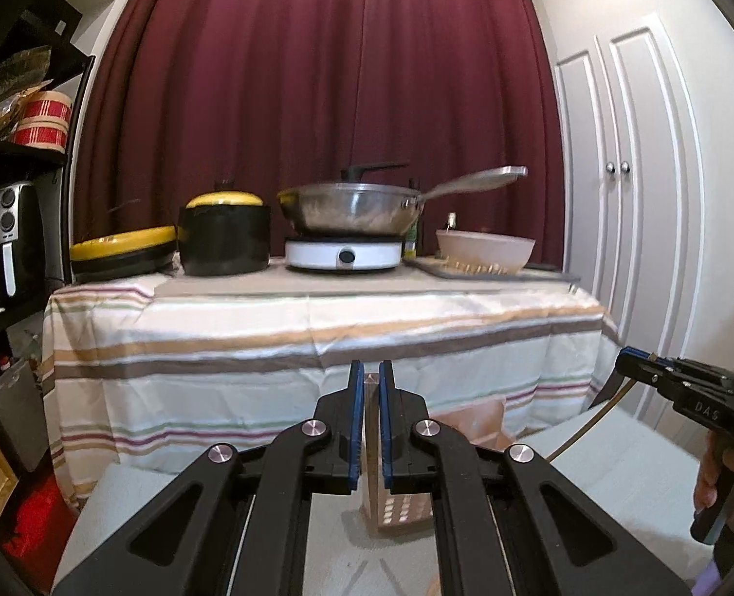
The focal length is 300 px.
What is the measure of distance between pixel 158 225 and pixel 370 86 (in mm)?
833

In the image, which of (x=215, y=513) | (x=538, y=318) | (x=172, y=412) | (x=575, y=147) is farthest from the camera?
(x=575, y=147)

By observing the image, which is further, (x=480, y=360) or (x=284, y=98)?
(x=284, y=98)

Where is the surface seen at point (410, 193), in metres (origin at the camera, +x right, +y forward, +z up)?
(0.078, 0.524, 0.191)

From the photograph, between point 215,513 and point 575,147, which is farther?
point 575,147

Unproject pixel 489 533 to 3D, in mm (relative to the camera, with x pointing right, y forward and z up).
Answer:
(23, 41, -46)

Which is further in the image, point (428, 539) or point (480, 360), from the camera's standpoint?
point (480, 360)

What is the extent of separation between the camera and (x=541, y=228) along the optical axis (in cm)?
89.0

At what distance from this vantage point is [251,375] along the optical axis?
423mm

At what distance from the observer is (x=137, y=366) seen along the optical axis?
0.380m

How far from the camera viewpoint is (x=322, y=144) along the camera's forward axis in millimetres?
879

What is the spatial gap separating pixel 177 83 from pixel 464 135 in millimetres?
1024

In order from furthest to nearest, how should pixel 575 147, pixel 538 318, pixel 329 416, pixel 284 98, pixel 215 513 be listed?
pixel 575 147
pixel 284 98
pixel 538 318
pixel 329 416
pixel 215 513

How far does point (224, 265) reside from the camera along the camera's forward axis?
554 mm

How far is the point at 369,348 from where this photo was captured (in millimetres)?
447

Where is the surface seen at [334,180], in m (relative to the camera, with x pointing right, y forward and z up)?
(-0.105, 0.916, 0.380)

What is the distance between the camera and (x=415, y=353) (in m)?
0.463

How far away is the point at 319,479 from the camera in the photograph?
6.4 cm

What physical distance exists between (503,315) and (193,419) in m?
0.569

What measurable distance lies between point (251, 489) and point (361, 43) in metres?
1.126

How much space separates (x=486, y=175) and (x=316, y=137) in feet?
2.116

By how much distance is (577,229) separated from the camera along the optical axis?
94.2 centimetres

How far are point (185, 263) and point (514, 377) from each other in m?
0.705
